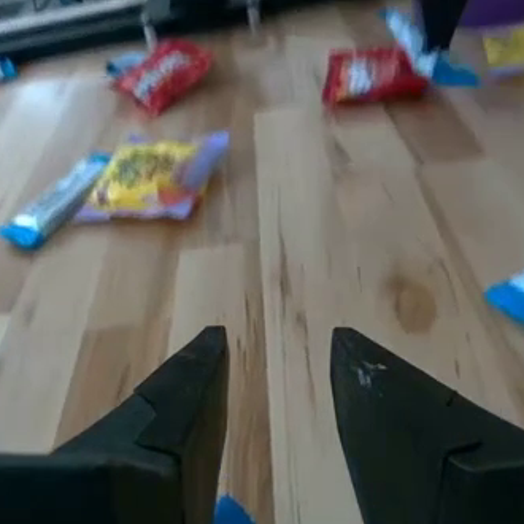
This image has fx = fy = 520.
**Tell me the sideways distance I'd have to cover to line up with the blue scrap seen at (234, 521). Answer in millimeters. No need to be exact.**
left by 11

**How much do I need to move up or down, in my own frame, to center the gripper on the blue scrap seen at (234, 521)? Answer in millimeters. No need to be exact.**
down by 71

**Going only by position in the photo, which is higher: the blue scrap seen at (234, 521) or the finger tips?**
the finger tips

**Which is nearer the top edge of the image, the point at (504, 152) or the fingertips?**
the point at (504, 152)

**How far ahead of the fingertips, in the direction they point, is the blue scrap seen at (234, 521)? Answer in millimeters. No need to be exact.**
23

